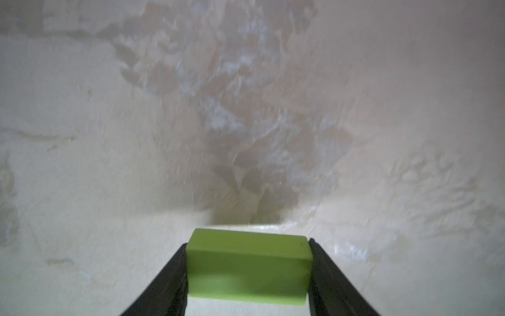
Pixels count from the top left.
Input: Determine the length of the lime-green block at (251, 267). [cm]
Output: 5.8 cm or so.
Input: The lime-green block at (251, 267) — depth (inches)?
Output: It's roughly 3.3 in from the lens.
